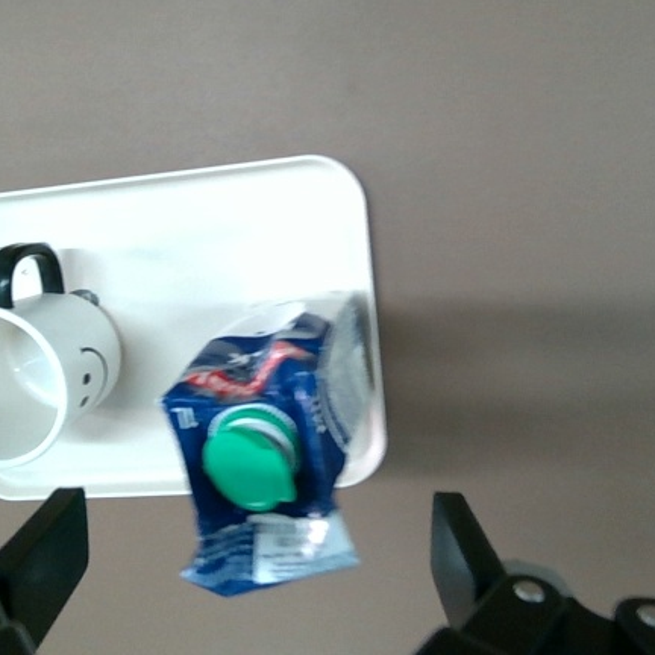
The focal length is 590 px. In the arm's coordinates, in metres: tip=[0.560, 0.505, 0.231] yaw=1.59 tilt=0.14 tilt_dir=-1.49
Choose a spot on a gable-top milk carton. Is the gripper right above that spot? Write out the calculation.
Gable-top milk carton: pixel (263, 443)
Where the gripper would land: (282, 464)
Gap right in the image ≈ -0.007 m
Gap up in the image ≈ 0.006 m
Image right, in the arm's axes = (cos(yaw), sin(yaw)) = (cos(1.59), sin(1.59)) = (-0.019, 1.000)
Image up, in the arm's axes = (-sin(yaw), cos(yaw)) = (-1.000, -0.019)
Move = gap right × image right + gap up × image up = -0.007 × (-0.019, 1.000) + 0.006 × (-1.000, -0.019) = (-0.006, -0.007) m
Target = tip + move = (0.560, 0.505) + (-0.006, -0.007) = (0.554, 0.498) m
Length of the move = √((-0.006)² + (-0.007)²) = 0.009 m
Lined up (within 0.02 m)? 0.009 < 0.02, so yes
